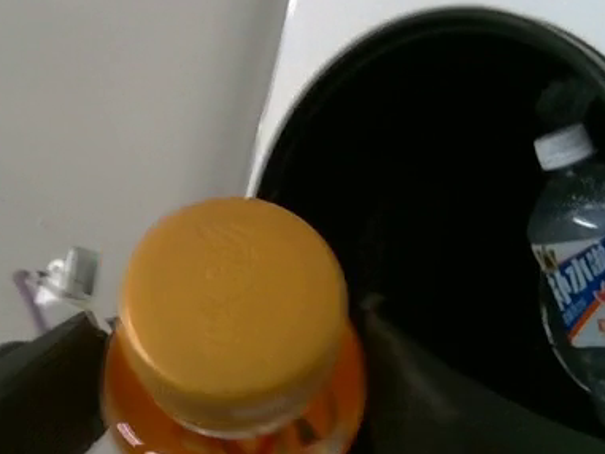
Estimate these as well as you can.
<question>How far would the fingers have to move in a straight line to touch the orange bottle? Tell me briefly.</question>
<answer>roughly 3.9 cm</answer>
